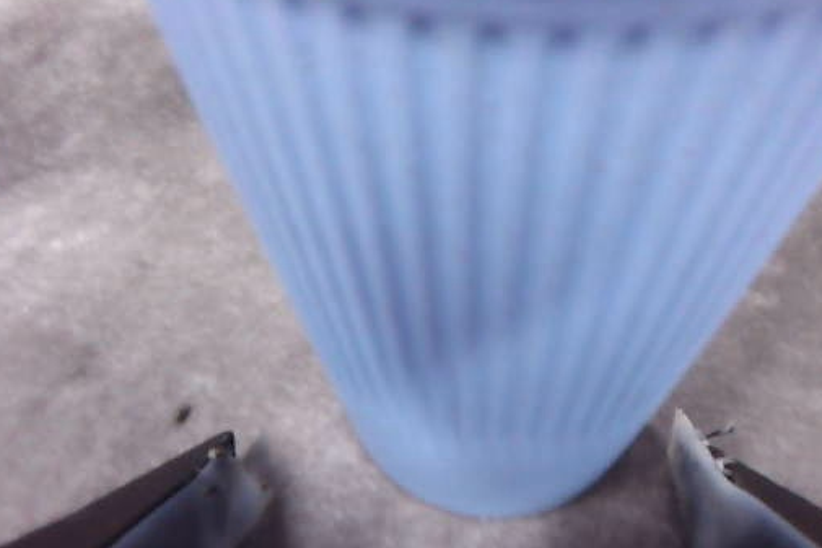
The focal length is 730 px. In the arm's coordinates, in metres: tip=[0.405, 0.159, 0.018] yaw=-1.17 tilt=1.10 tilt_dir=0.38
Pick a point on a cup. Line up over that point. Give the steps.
Cup: at (523, 234)
Where the gripper would land: (462, 463)
Gap right in the picture ≈ 0.000 m
Gap up in the picture ≈ -0.027 m (as if seen from straight overhead; perspective puts the point's pixel above the landing spot)
Picture right, in the arm's axes = (cos(yaw), sin(yaw)) = (cos(-1.17), sin(-1.17)) = (0.390, -0.921)
Picture up, in the arm's axes = (-sin(yaw), cos(yaw)) = (0.921, 0.390)
Move = gap right * picture right + gap up * picture up = 0.000 * (0.390, -0.921) + (-0.027) * (0.921, 0.390) = (-0.025, -0.011) m
New position = tip + move = (0.405, 0.159) + (-0.025, -0.011) = (0.380, 0.148) m
Distance to move = sqrt((-0.025)^2 + (-0.011)^2) = 0.027 m
Lined up before moving (within 0.02 m)? 0.027 >= 0.02, so no
